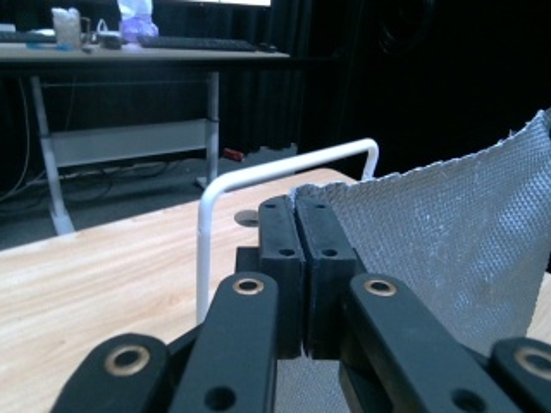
<question>Tell me the distance between the camera and point [131, 160]. No need to be exact.</question>
<answer>2.02 m</answer>
<question>Tell me the distance between the camera and point [266, 78]. No need to be exact.</question>
<answer>2.37 m</answer>
<question>Tell me the distance between the camera and point [148, 69]. No need to be exact.</question>
<answer>1.02 m</answer>
<question>Tell me the distance between the camera and point [247, 110]. No need to be exact.</question>
<answer>2.38 m</answer>
<question>Tell me the distance between the camera and point [271, 284]. No need to be exact.</question>
<answer>0.07 m</answer>
<question>Tell me the distance between the camera and point [221, 362]. No need to be exact.</question>
<answer>0.05 m</answer>
<question>Determine the distance from point [81, 250] to point [271, 284]. No need to be exact.</question>
<answer>0.43 m</answer>
